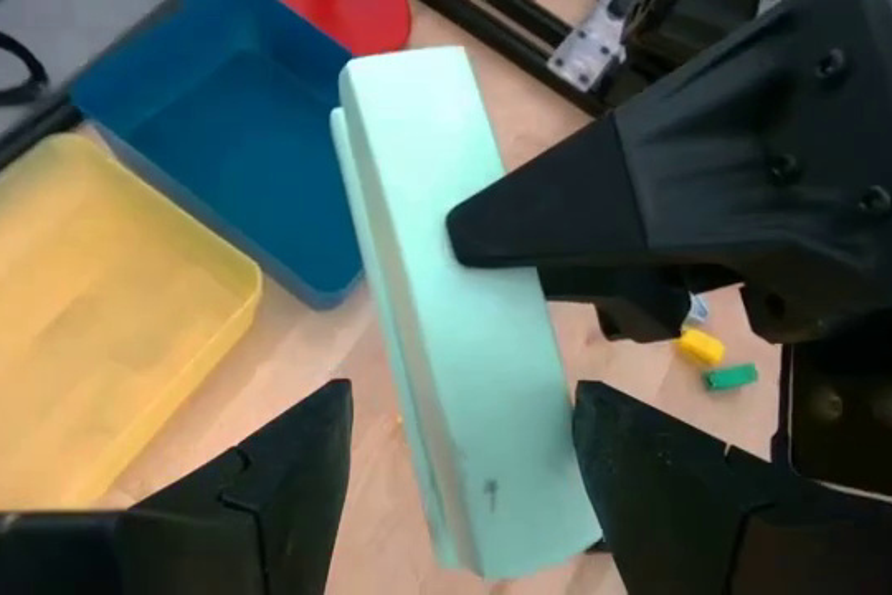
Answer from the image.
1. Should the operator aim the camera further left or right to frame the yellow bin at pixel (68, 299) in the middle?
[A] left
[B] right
A
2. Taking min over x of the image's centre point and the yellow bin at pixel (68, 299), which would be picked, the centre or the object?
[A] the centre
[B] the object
B
